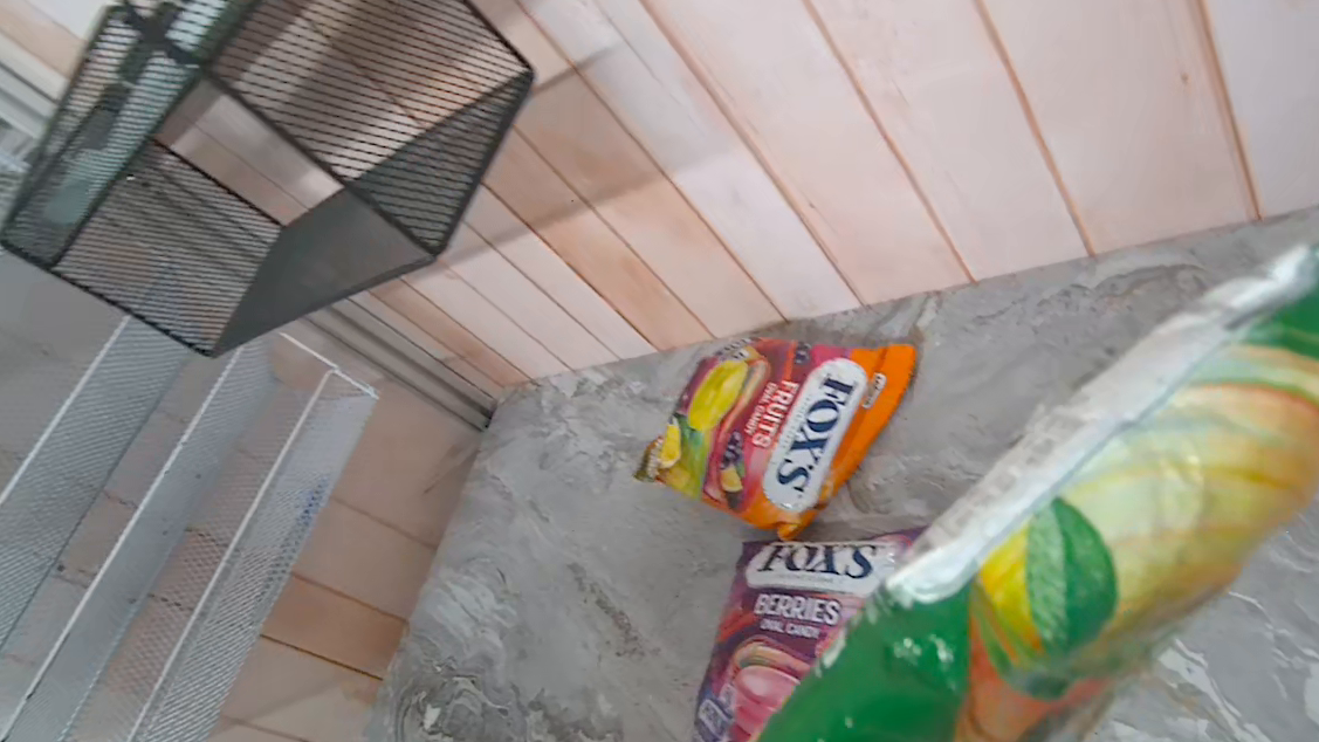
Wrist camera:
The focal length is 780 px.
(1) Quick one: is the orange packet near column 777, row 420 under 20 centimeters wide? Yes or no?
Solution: yes
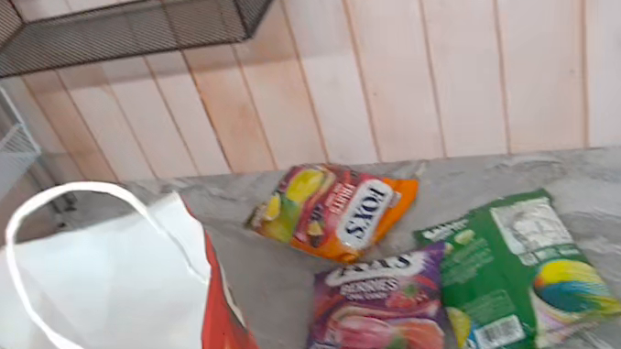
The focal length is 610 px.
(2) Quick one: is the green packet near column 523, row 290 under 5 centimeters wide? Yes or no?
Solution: no
